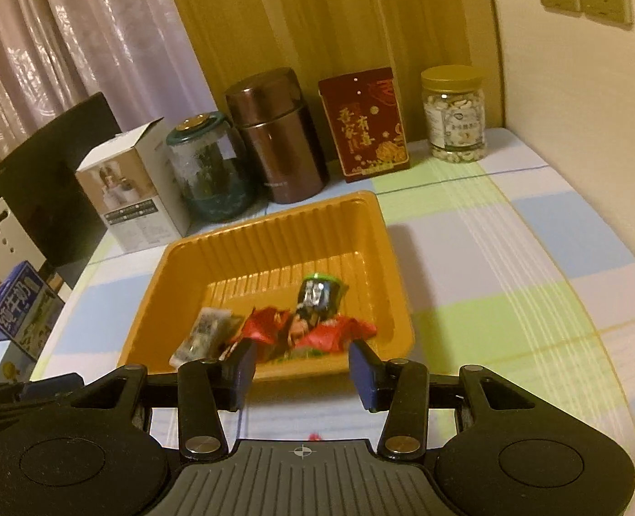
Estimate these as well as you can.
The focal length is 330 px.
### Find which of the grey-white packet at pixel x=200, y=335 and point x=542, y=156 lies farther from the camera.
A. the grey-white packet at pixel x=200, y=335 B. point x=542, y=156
B.

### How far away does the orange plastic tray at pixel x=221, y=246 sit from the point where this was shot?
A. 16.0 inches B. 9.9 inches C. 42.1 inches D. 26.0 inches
A.

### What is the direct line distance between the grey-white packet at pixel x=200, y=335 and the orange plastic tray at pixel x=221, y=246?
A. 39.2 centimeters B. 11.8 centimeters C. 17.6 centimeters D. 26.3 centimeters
B.

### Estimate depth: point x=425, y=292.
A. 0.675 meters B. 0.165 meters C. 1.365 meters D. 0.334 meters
D.

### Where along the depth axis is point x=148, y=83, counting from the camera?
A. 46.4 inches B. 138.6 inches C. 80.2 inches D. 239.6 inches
A.

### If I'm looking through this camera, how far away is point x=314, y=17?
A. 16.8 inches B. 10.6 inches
A.

